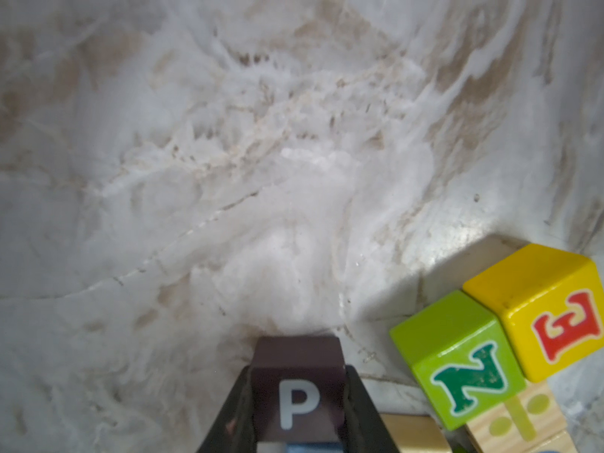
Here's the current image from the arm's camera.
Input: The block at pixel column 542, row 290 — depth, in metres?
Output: 0.076 m
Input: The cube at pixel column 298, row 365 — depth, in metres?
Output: 0.080 m
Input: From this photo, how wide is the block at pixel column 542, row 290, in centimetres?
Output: 3.0 cm
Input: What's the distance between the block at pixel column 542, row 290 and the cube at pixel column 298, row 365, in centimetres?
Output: 7.7 cm
